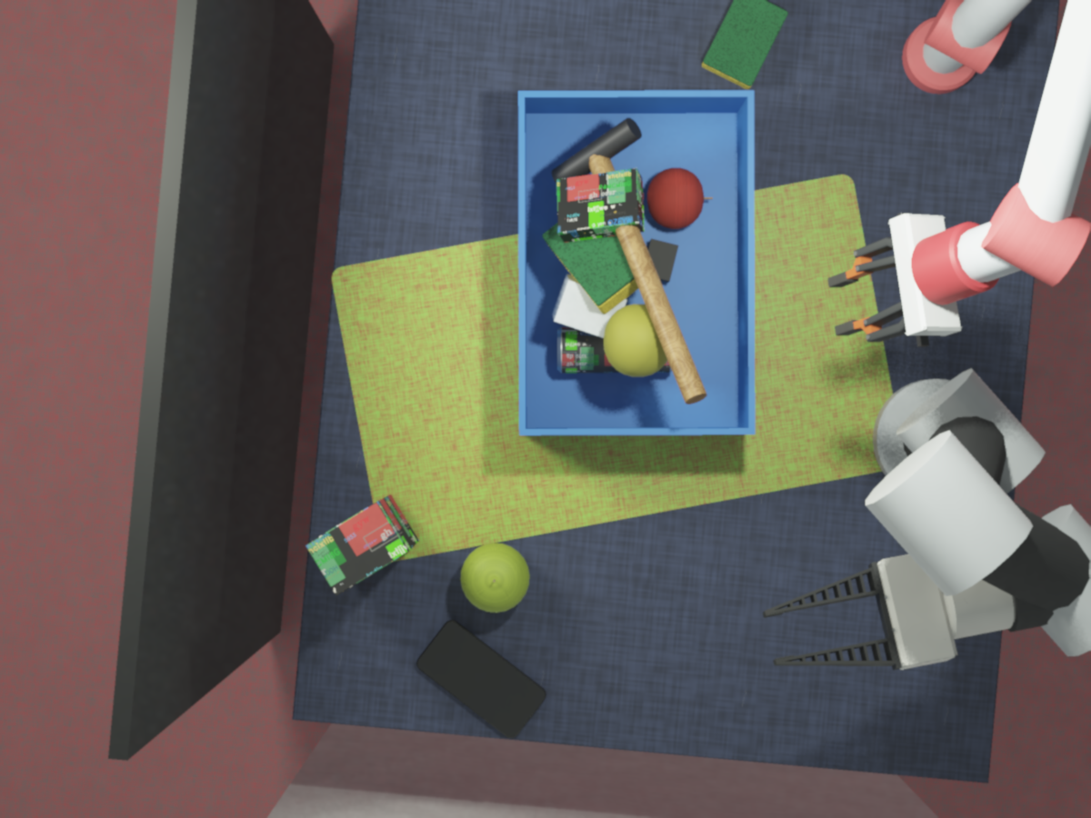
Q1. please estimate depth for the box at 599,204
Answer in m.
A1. 2.08 meters

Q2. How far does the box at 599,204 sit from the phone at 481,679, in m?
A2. 0.57 meters

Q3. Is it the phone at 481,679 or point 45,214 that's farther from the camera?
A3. point 45,214

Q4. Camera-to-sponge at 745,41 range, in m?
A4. 2.19 meters

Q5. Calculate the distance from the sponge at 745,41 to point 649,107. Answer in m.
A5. 0.14 meters

